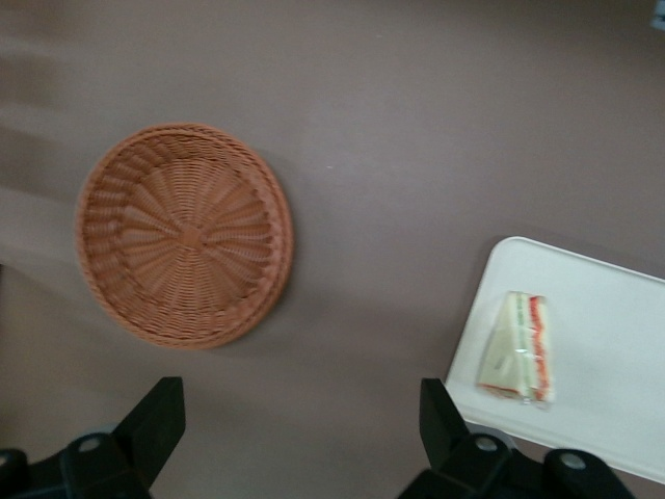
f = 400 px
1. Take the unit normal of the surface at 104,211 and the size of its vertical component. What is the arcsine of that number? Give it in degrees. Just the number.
36
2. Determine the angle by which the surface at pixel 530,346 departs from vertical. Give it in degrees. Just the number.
40
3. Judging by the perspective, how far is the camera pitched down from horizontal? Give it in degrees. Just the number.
83
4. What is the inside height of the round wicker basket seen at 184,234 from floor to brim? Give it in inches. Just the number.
1.7
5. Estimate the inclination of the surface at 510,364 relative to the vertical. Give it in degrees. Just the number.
5
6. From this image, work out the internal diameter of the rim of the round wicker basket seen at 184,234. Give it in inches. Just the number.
10.7
